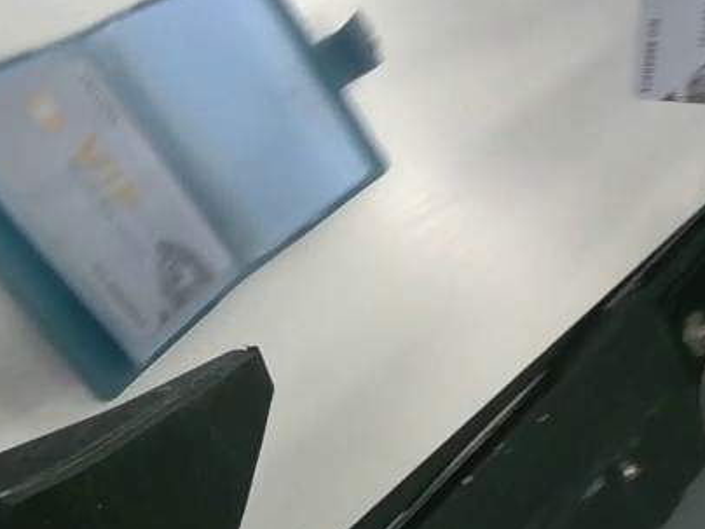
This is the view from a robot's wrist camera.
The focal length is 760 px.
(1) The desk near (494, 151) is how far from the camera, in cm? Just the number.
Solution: 38.5
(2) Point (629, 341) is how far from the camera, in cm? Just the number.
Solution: 42.5
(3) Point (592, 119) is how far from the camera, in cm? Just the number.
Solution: 42.6
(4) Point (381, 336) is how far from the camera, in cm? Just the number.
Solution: 34.3
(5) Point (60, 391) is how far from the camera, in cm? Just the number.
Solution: 27.9
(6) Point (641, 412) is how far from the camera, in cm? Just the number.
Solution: 42.6
